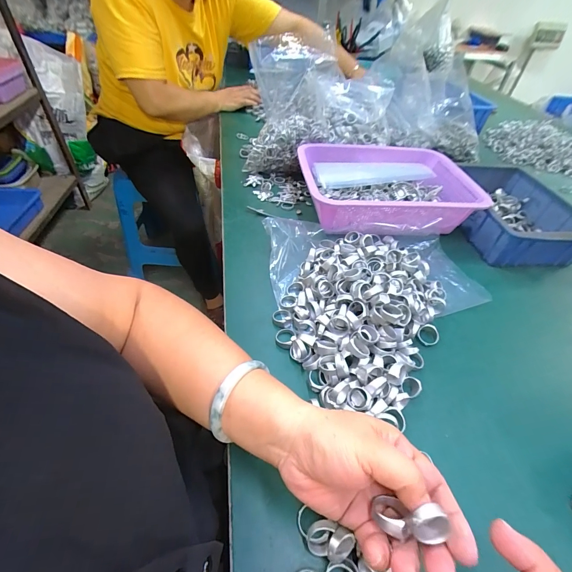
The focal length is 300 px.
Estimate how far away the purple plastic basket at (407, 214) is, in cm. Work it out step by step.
Edges: (307, 188), (489, 195)
Real size: about 34.0 cm
Apparent size = sqrt((489 - 307)^2 + (195 - 188)^2) = 182 px
Depth = focal length * real size / apparent size = 300 * 34.0 / 182 = 56.0 cm
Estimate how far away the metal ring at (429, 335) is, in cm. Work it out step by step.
Edges: (416, 336), (439, 336)
Real size: about 3.0 cm
Apparent size = 439 - 416 = 23 px
Depth = focal length * real size / apparent size = 300 * 3.0 / 23 = 39.1 cm
